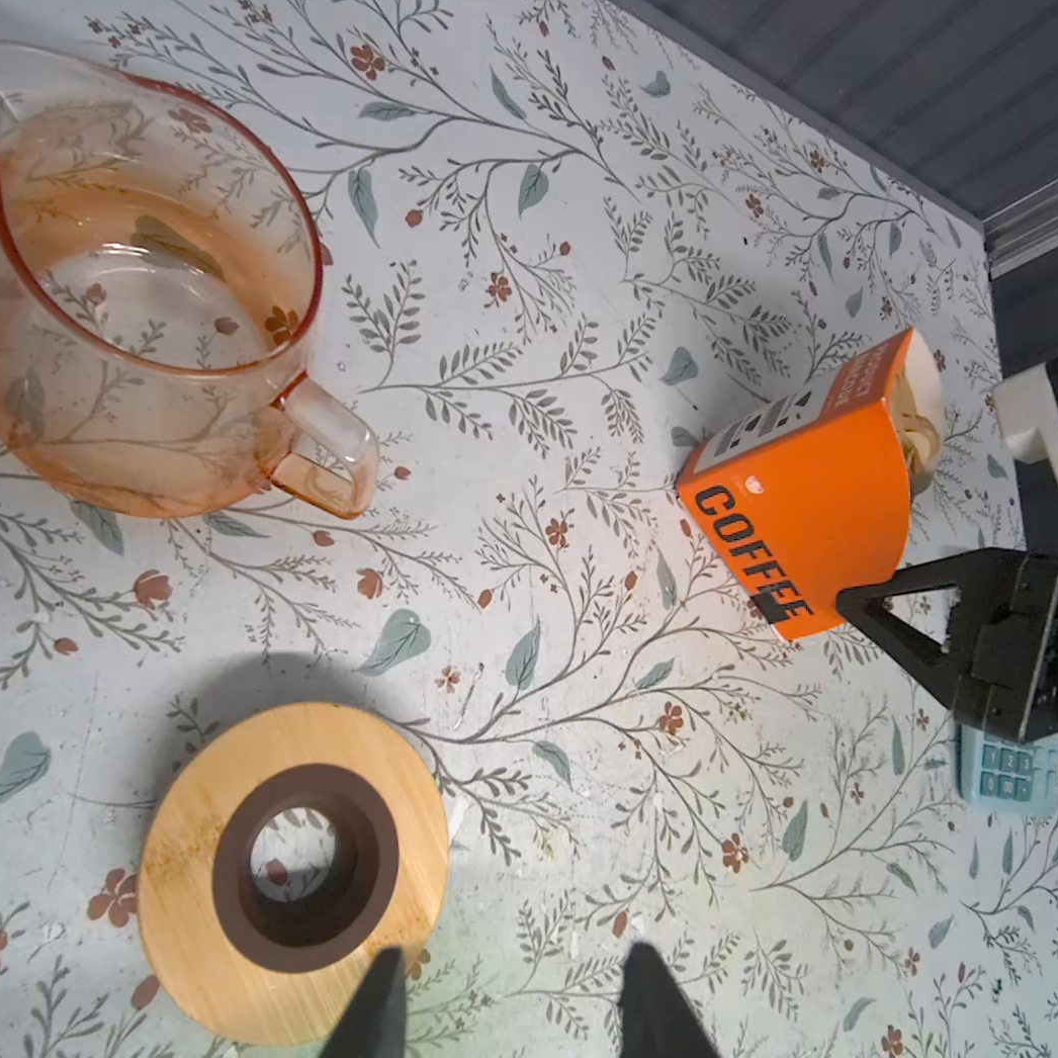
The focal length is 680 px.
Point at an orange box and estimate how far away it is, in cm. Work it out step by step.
Location: (791, 489)
Opposite edges: (791, 400), (889, 577)
Apparent size = √((889 − 791)² + (577 − 400)²) = 202 px
True size ≈ 9.1 cm
Depth = focal length × true size ÷ apparent size = 680 × 9.1 ÷ 202 = 30.6 cm
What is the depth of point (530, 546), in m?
0.32
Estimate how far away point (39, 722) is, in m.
0.21
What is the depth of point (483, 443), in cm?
31.2
